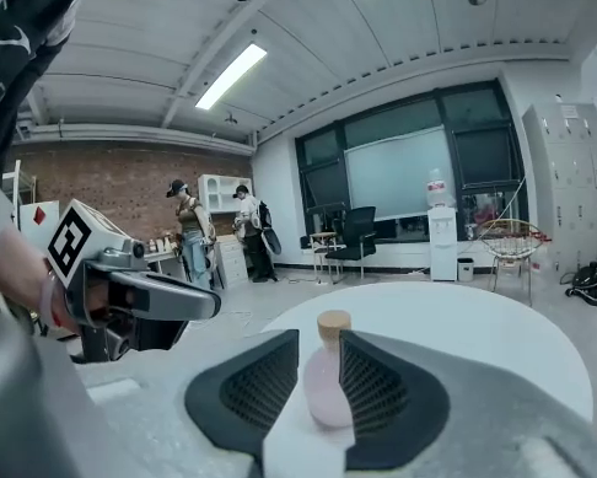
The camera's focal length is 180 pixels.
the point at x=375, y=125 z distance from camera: 2.6 metres.
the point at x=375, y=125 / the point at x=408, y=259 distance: 2.2 metres.
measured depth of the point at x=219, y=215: 3.4 metres.
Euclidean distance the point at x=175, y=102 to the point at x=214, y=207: 1.7 metres.
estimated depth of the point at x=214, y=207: 3.1 metres.
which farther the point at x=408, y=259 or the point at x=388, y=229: The point at x=388, y=229.
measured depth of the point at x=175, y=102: 1.9 metres.
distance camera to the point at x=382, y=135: 2.5 metres.
